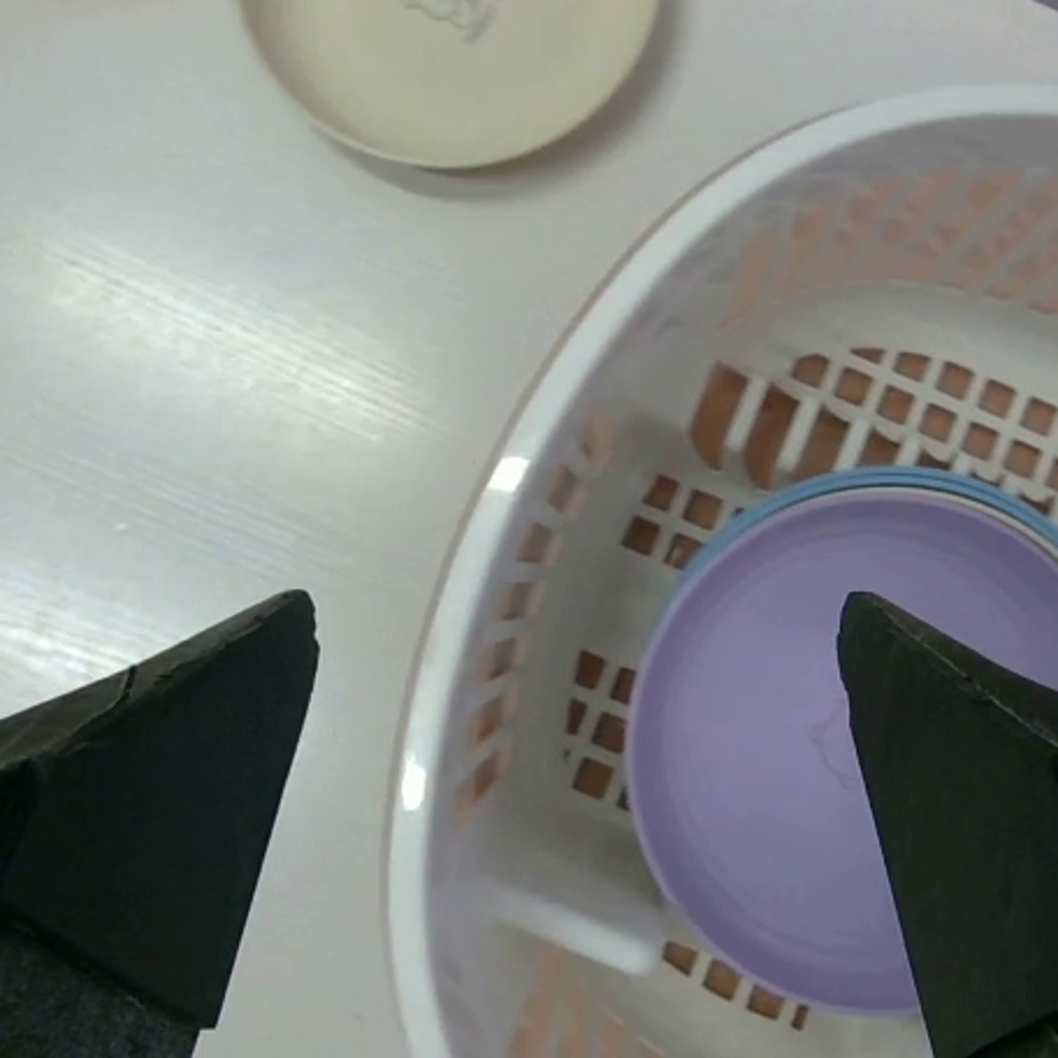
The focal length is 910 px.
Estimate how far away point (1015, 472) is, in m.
0.430
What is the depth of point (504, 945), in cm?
31.3
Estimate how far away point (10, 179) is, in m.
0.427
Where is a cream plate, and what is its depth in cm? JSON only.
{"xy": [460, 54], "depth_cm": 43.4}
